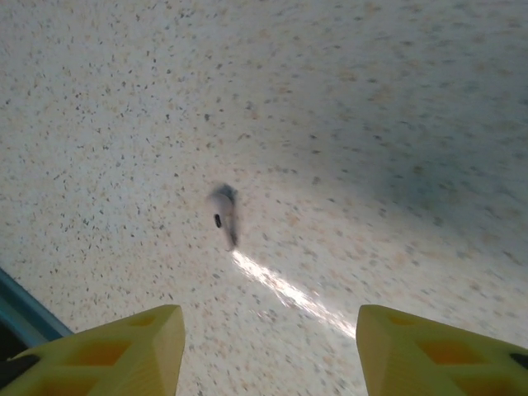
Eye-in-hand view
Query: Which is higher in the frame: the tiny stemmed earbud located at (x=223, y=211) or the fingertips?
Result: the tiny stemmed earbud located at (x=223, y=211)
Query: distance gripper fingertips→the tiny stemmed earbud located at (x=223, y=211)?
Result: 9.1 cm
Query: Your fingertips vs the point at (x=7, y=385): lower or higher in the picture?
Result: higher
